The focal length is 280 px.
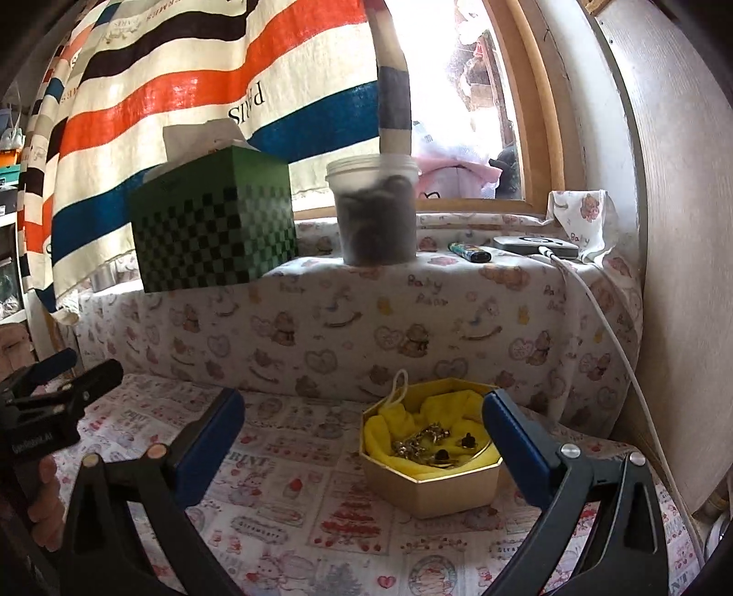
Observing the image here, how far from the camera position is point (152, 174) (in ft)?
0.765

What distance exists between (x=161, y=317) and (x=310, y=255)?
8.89 inches

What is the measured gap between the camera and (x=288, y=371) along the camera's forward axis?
297mm

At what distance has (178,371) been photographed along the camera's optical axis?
33.3cm

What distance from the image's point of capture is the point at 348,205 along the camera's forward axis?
25.2 centimetres

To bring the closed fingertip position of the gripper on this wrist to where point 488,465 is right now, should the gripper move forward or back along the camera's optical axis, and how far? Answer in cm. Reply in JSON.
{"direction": "forward", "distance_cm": 2.0}

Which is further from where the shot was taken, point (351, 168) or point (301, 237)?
point (301, 237)

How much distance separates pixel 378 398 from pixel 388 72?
12.84 inches

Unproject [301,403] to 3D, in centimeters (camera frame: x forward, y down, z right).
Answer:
(29.1, 10.3, -6.9)

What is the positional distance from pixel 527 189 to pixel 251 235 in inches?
14.80

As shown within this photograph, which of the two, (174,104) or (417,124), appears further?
(417,124)

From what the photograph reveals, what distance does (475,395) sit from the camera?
0.725 feet

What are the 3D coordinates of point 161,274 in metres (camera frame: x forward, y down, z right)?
(0.259, -0.039, -0.232)

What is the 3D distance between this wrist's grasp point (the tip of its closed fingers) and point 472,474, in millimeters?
85

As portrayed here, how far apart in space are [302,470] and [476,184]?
459 millimetres

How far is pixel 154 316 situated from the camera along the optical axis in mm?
309

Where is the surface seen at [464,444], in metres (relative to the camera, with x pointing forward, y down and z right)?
(0.187, 0.103, 0.076)

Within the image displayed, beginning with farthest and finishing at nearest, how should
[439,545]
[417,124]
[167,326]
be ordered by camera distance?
[417,124], [167,326], [439,545]

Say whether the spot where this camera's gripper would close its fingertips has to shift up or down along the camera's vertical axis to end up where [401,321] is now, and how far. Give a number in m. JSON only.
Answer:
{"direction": "up", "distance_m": 0.026}

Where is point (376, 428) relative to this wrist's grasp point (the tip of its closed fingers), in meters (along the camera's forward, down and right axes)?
(0.072, 0.054, 0.008)

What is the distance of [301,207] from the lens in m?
0.387

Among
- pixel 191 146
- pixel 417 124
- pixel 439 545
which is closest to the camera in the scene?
pixel 439 545

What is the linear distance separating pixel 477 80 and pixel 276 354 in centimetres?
50.1

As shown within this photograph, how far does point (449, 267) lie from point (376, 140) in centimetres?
15.7

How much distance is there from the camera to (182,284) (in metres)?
0.259

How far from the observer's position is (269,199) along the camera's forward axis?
0.909 ft

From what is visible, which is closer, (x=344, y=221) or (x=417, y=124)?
(x=344, y=221)
